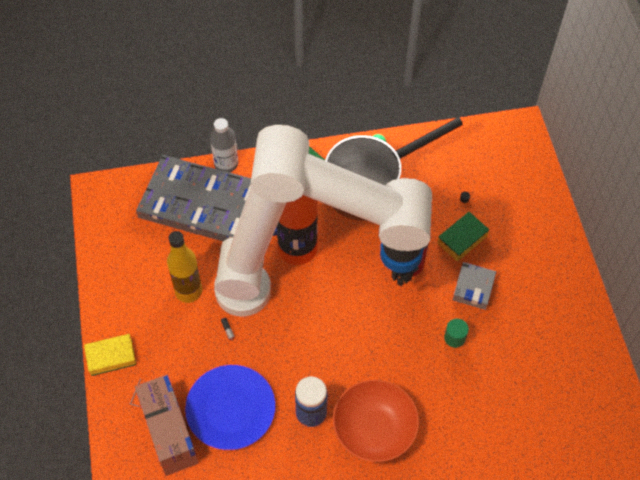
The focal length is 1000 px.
Could you work out the distance between the jar at 311,401 and pixel 211,406 (cm)? Answer: 24 cm
Which is at less depth: the bottle at 224,146 or the jar at 311,401? Answer: the jar
depth from camera for pixel 177,335
[cm] Answer: 213 cm
Find the depth of the box at 474,285. [cm] Answer: 216 cm
What's the depth to pixel 249,70 (cm)? Answer: 345 cm
Between the bottle at 224,146 and the box at 474,285, how far is it (cm)? Answer: 63 cm
Distance of pixel 306,126 from camera < 200 cm? (Y/N) Answer: N
